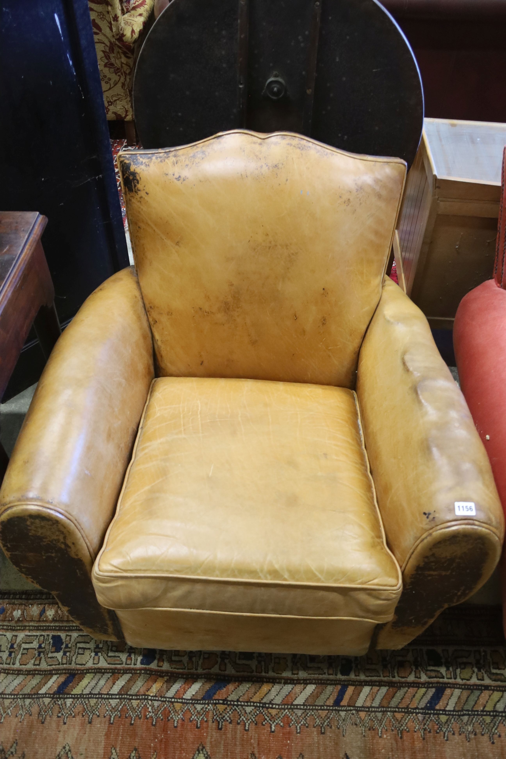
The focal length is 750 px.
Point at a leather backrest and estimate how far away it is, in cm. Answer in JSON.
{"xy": [260, 253], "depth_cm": 167.9}
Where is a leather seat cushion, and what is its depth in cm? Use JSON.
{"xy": [248, 507], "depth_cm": 149.3}
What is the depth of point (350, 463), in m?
1.609
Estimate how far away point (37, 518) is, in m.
1.346
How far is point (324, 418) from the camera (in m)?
1.701
